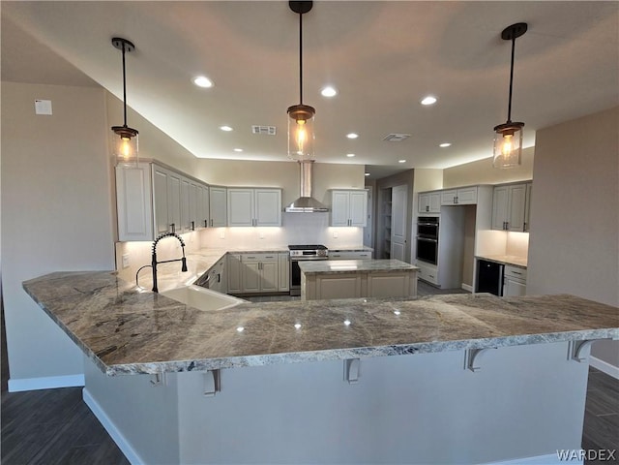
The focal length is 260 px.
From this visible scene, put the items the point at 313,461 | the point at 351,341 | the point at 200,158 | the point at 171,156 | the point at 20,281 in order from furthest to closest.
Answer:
the point at 200,158
the point at 171,156
the point at 20,281
the point at 313,461
the point at 351,341

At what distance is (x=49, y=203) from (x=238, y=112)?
6.42 feet

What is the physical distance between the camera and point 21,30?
1615 millimetres

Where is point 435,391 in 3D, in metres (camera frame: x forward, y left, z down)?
(1.49, -0.73, 0.92)

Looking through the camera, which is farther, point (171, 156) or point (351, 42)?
point (171, 156)

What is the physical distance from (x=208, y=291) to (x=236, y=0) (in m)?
2.02

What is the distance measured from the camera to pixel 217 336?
1.08 metres

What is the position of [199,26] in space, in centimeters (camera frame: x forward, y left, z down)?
(156, 66, -124)

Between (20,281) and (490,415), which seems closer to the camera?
(490,415)

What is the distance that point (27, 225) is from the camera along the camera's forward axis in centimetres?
224

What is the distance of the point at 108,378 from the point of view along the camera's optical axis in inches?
74.8

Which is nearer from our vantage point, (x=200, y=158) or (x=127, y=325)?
(x=127, y=325)

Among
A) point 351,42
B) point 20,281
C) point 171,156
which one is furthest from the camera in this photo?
point 171,156

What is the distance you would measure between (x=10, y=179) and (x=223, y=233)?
3.54m

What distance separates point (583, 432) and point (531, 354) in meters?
1.23

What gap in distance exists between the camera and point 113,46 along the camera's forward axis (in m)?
1.75

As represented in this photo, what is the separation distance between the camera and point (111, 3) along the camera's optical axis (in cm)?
139

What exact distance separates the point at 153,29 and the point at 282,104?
4.24 ft

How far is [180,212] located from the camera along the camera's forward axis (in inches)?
132

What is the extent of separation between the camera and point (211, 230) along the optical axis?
556cm

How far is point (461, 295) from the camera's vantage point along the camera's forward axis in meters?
1.72

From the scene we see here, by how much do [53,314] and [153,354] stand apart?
2.97 ft

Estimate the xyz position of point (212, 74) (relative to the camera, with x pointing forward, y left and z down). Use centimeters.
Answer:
(209, 79, -128)
